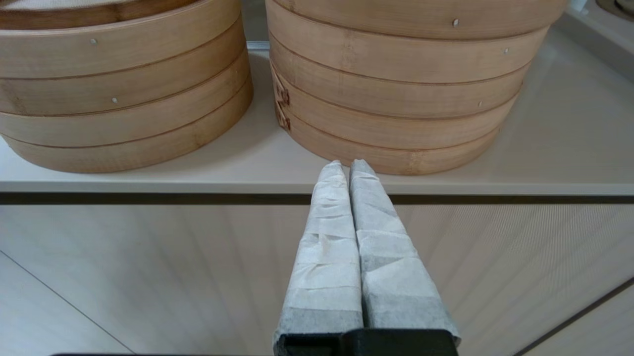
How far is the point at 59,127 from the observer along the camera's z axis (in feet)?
0.918

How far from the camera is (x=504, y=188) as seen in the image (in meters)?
0.328

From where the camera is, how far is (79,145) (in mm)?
295

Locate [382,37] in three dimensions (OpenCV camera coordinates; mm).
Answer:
(46, -104, 231)

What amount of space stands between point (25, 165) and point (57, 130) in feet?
0.258

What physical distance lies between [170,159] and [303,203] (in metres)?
0.148

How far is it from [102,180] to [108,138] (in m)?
0.049

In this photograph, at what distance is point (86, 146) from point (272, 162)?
175 millimetres

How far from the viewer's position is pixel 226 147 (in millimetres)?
349

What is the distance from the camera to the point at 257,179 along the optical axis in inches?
12.56

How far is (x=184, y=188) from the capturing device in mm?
321

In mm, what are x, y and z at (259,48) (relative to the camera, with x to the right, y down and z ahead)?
(-91, -200, 482)

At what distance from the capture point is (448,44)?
0.752ft

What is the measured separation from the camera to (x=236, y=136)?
0.361 m

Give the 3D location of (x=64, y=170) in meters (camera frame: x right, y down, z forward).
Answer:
(-0.257, -0.009, 0.317)

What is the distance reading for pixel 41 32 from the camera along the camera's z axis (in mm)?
225
